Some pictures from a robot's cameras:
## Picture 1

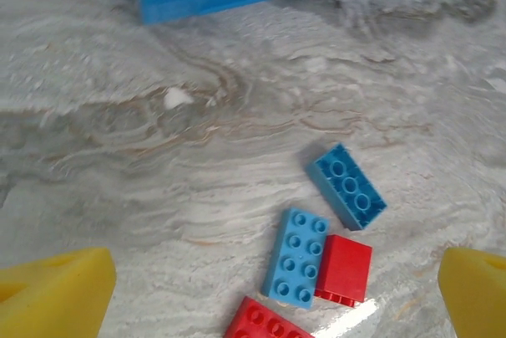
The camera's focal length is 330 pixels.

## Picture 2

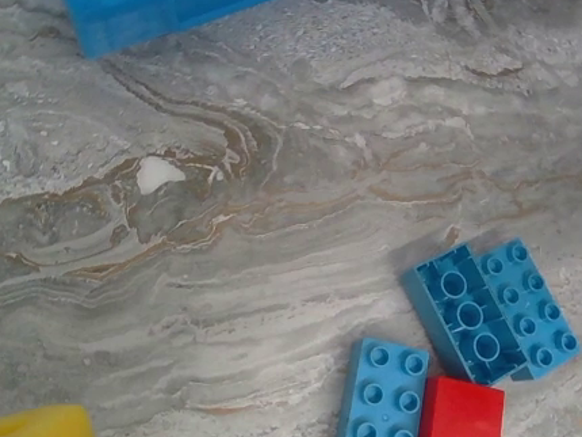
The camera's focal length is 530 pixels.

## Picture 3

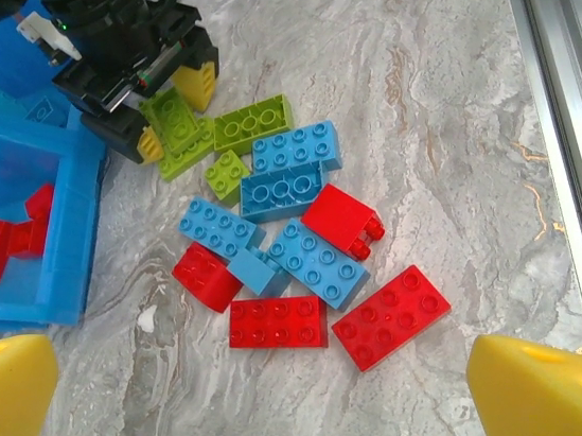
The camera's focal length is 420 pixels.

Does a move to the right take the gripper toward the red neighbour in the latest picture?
yes

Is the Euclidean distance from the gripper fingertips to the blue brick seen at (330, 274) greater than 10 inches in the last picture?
no

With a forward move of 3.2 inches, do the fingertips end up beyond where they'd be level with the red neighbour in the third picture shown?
no

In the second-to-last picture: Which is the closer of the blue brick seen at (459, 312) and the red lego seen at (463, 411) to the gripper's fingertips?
the red lego

